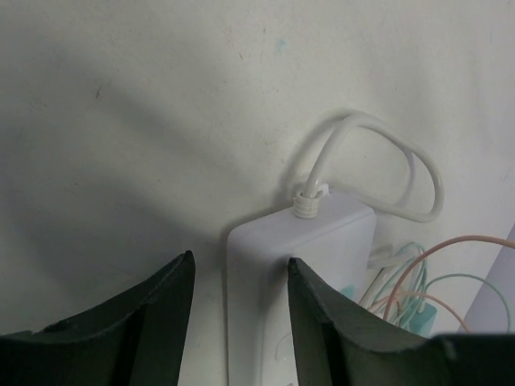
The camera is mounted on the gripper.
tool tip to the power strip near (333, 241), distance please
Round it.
approx. 5 cm

